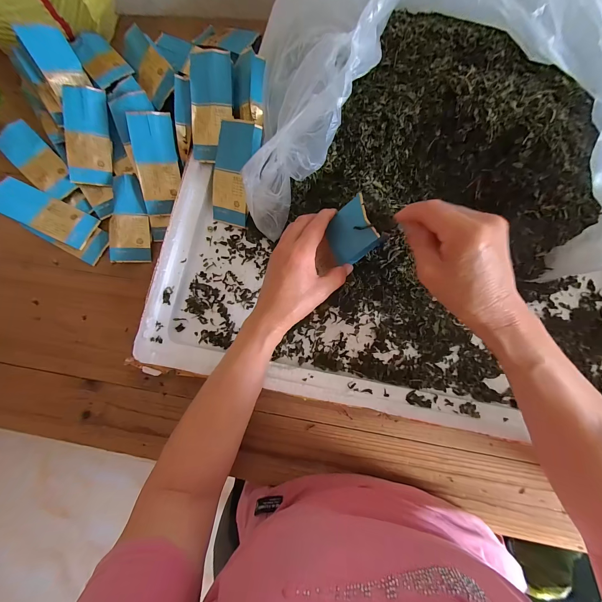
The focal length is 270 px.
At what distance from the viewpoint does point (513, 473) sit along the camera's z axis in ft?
1.062

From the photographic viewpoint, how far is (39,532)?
1.072m

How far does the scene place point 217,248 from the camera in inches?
14.96

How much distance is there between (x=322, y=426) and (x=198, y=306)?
22.9 cm

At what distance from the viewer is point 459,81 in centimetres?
27.8

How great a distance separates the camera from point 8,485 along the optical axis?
1011 millimetres

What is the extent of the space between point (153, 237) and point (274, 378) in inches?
11.30

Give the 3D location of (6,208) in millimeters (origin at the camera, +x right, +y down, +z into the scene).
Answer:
(-422, -132, 381)

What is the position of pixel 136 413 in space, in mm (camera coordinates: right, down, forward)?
(-218, 150, 352)

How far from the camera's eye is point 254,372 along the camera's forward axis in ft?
0.925

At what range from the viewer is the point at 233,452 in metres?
0.295

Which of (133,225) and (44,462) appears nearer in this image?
(133,225)

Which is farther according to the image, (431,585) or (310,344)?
(310,344)

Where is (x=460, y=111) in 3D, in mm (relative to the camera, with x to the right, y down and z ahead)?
(171, -204, 285)

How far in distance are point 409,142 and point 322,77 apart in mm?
132

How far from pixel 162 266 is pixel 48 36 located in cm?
38.0

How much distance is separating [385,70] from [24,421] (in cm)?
80.9

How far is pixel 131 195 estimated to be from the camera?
1.266 feet

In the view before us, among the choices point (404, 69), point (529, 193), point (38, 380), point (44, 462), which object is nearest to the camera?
point (529, 193)

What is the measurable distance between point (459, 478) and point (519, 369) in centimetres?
20.3

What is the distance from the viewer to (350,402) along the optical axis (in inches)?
11.98

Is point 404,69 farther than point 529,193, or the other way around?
point 404,69

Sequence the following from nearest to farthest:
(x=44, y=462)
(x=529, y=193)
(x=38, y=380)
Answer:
(x=529, y=193), (x=38, y=380), (x=44, y=462)
